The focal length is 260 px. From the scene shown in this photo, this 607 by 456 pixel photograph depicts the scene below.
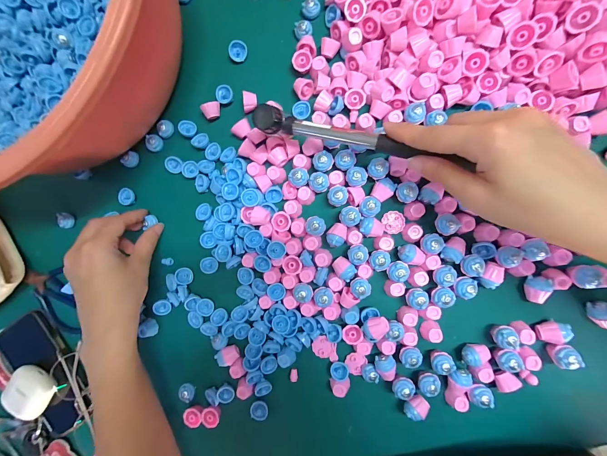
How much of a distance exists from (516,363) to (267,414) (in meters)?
0.25

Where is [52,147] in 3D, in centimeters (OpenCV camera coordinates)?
(-17.2, -5.5, 18.0)

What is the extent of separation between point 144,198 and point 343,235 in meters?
0.24

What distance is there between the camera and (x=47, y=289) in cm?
33.0

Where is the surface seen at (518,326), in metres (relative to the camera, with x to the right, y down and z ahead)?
(0.206, 0.094, 0.254)

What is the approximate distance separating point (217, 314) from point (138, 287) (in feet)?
0.28

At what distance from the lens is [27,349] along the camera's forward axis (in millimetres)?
325

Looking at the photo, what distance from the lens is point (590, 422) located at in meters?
0.26

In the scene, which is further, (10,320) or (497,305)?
(10,320)

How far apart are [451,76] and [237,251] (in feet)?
0.88

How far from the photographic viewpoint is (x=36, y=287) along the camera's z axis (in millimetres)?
326

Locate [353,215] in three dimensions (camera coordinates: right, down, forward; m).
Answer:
(0.048, -0.012, 0.260)

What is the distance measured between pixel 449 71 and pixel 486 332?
0.829ft

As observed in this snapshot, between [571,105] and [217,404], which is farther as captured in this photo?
[217,404]

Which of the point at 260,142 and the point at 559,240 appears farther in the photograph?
the point at 260,142

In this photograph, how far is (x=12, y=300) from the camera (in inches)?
12.94

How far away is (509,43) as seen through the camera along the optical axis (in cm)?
23.2

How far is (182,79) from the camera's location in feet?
0.99

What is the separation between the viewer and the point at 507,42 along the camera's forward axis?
0.757 feet

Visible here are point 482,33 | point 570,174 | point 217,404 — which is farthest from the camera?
point 217,404

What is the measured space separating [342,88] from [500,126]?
15.9cm

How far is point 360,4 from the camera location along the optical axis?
0.832 feet

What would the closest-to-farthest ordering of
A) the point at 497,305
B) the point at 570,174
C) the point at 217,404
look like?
the point at 570,174 → the point at 497,305 → the point at 217,404
